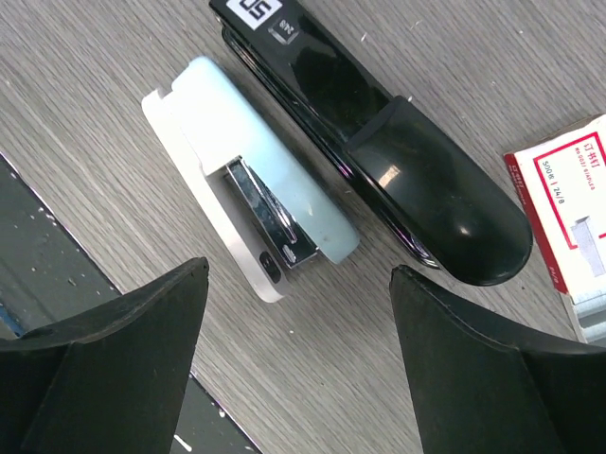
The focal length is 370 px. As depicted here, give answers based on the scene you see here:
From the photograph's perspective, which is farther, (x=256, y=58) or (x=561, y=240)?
(x=561, y=240)

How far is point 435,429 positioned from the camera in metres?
0.099

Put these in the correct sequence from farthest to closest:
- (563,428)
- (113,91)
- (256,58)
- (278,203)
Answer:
(113,91) → (278,203) → (256,58) → (563,428)

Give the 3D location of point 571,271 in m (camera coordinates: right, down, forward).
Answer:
(0.114, 0.019, 0.157)

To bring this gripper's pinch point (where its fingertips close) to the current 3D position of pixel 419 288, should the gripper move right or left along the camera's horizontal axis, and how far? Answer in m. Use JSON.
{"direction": "right", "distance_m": 0.038}

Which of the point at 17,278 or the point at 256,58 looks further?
the point at 17,278

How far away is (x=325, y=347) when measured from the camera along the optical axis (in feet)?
0.609

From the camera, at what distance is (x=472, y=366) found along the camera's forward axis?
0.257ft

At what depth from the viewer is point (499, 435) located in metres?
0.071

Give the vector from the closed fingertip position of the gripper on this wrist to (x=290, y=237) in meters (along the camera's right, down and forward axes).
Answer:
(-0.003, -0.013, 0.008)

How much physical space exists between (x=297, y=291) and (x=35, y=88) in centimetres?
16.6

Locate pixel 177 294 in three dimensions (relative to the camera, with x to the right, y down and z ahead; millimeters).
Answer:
(-40, 21, 116)

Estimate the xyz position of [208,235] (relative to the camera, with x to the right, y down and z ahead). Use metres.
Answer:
(-0.048, 0.004, 0.185)

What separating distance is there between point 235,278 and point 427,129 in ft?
0.385

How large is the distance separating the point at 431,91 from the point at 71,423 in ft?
0.556

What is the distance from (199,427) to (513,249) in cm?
18.1

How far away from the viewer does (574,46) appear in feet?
0.514

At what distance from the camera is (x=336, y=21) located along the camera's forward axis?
0.165 meters

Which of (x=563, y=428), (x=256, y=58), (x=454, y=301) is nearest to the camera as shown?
(x=563, y=428)

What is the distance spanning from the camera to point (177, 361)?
0.116 meters

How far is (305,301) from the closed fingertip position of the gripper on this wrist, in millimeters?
39

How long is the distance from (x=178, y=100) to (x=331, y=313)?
119mm

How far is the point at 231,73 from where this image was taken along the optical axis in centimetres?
17.3

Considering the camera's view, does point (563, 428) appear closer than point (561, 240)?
Yes

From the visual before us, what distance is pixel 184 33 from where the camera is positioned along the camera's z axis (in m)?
0.173

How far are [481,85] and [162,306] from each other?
0.157 metres

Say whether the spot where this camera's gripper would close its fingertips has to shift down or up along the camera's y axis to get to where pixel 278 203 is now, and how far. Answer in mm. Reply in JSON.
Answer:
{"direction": "up", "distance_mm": 27}
